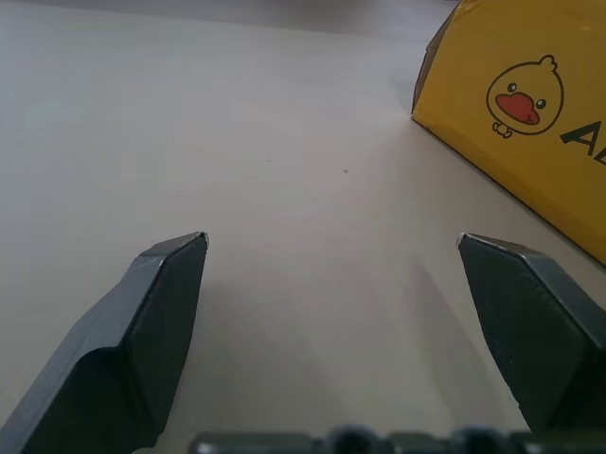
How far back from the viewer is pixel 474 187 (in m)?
0.174

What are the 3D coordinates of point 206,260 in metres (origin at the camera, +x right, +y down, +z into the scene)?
(-0.029, 0.009, 0.112)

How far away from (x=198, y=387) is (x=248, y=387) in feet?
0.038

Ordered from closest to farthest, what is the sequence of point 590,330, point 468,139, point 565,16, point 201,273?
1. point 590,330
2. point 201,273
3. point 565,16
4. point 468,139

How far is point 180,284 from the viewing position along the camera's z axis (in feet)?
0.260

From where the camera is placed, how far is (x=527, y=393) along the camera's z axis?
72 mm

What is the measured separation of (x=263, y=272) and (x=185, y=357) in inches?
1.44

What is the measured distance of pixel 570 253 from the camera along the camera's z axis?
0.154 m

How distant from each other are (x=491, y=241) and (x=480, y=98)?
0.342 ft

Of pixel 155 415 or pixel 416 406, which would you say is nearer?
pixel 155 415

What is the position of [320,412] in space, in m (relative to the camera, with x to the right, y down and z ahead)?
(0.004, 0.044, 0.089)

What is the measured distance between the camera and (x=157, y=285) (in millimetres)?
69

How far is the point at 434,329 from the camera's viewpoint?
0.110 meters

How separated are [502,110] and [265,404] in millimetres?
151

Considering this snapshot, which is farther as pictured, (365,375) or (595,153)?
(595,153)

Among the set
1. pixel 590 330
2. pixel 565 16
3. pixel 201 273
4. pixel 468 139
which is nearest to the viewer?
pixel 590 330

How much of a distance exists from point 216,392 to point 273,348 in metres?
0.018

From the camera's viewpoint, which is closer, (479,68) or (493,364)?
(493,364)

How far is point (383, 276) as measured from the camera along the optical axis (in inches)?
4.76

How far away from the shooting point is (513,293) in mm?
77

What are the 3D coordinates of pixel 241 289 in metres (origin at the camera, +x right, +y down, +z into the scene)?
(-0.017, 0.017, 0.108)

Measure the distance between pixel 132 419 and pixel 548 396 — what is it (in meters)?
0.075

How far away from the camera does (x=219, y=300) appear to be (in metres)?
0.104
